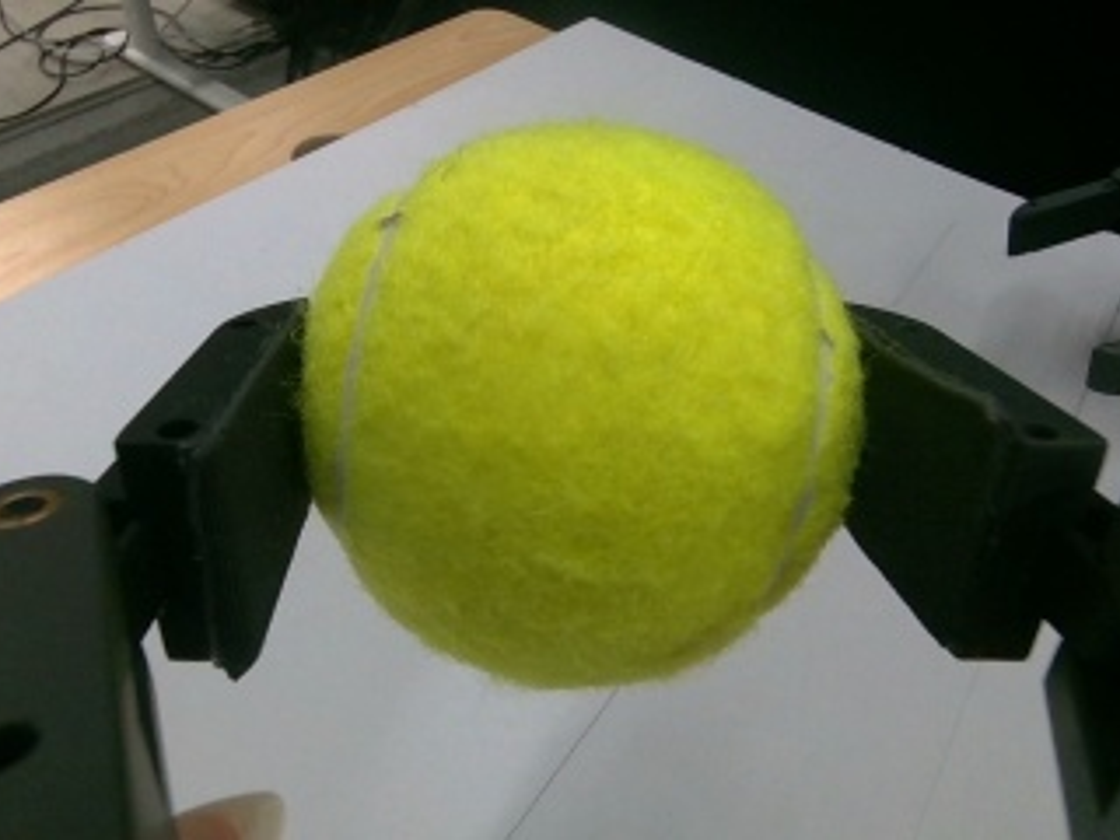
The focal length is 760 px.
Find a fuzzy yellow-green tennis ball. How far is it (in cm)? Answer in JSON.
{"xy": [582, 400], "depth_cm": 5.8}
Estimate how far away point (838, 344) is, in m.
0.07
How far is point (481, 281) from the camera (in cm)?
6.1
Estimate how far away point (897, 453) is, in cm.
8.7
